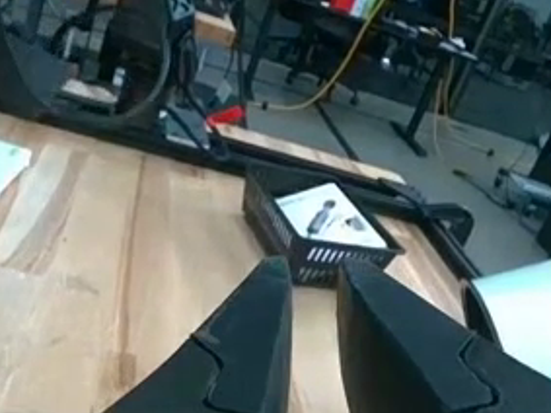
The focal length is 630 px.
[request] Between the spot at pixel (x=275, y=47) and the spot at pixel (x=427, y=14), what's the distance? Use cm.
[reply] 110.1 cm
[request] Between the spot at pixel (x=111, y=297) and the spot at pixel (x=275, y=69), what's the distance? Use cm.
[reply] 398.0 cm
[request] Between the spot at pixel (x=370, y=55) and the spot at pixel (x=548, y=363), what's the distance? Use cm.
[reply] 414.9 cm
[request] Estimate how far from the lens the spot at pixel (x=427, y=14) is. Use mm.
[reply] 4397 mm
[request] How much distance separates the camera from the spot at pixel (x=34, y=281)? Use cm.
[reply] 43.4 cm
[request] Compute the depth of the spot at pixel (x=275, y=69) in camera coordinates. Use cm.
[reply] 430.0 cm
